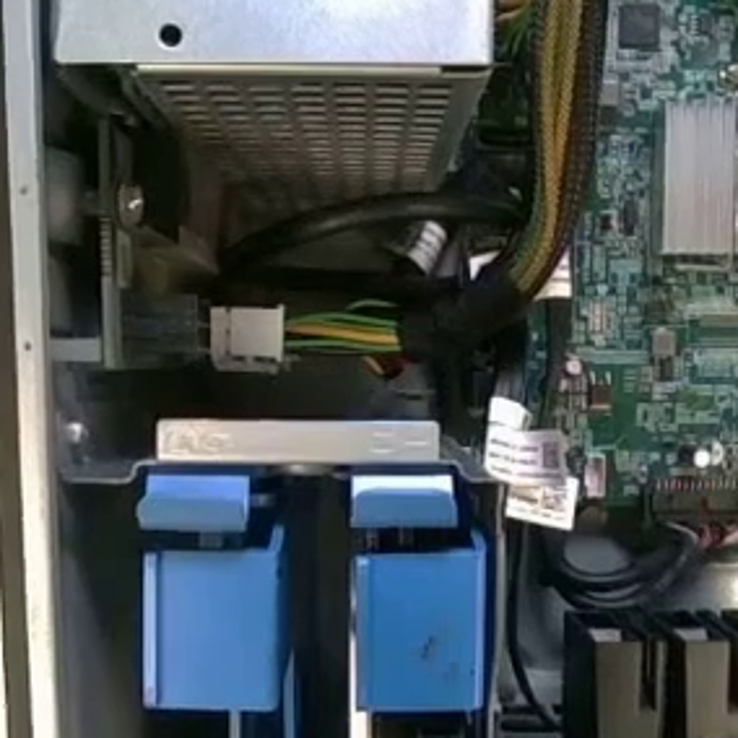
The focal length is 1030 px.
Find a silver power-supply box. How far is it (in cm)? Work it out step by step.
Pixel: (292, 1)
Endpoints: (55, 41), (489, 41)
Span in the image = 489 − 55 = 434 px
True span ≈ 6.2 cm
Distance from the camera = focal length × true span / span in the image = 1030 × 6.2 / 434 = 14.7 cm
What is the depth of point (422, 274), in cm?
29.9
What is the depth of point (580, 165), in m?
0.217
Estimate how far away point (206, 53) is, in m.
0.146
